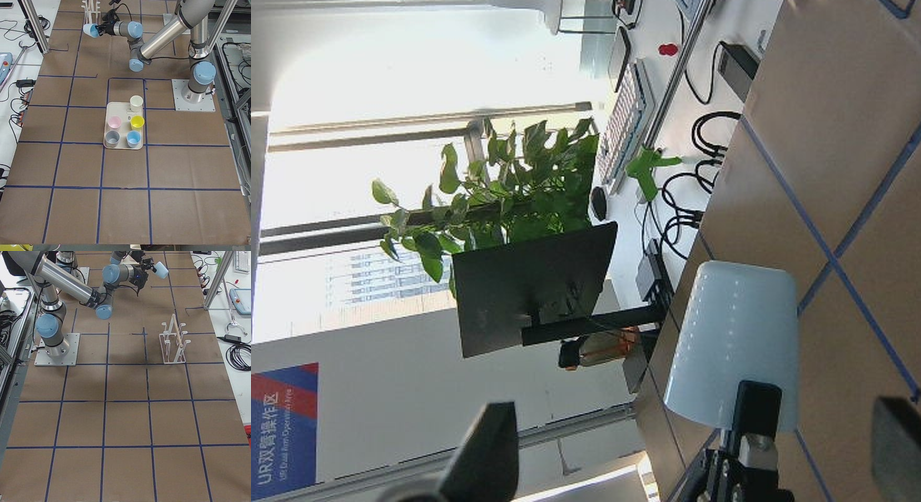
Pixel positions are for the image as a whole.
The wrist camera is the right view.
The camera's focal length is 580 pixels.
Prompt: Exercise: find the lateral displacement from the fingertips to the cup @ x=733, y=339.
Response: 3.4 cm to the right or so.

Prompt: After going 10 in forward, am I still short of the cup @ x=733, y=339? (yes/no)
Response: No

